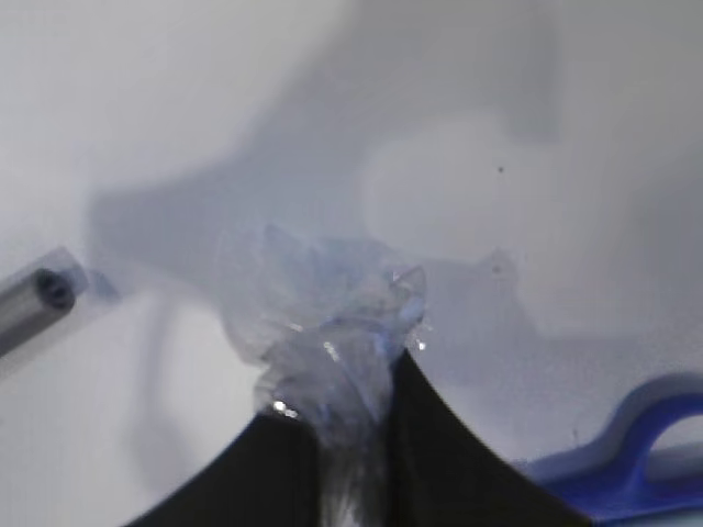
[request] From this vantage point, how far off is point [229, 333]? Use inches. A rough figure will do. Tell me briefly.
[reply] Relative to the camera, point [229, 333] sits at a depth of 5in.
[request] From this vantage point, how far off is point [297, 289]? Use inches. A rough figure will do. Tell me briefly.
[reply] Relative to the camera, point [297, 289] sits at a depth of 5in.
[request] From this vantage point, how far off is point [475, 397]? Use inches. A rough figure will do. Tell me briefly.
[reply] Relative to the camera, point [475, 397] sits at a depth of 5in.
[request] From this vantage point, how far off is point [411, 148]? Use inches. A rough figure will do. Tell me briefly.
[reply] Relative to the camera, point [411, 148] sits at a depth of 5in.
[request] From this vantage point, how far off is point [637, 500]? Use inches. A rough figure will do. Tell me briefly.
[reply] Relative to the camera, point [637, 500] sits at a depth of 5in.
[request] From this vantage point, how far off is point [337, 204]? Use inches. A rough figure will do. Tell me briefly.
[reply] Relative to the camera, point [337, 204] sits at a depth of 5in.
